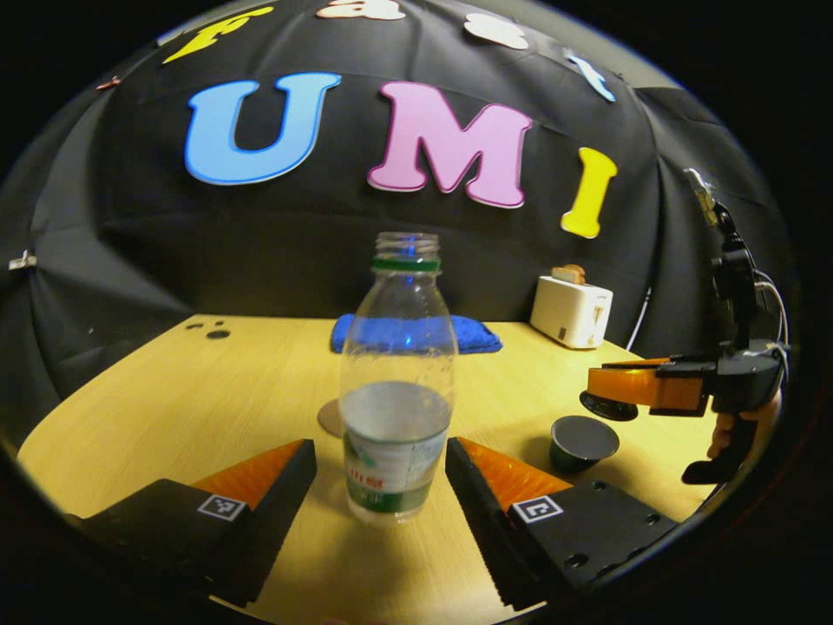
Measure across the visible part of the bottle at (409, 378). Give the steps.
Physical size ≈ 5.4 cm
Endpoints: (339, 374), (454, 381)
Apparent size = sqrt((454 - 339)^2 + (381 - 374)^2) = 115 px
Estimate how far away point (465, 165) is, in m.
0.454
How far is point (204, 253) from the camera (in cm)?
46.2
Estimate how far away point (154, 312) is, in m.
0.478
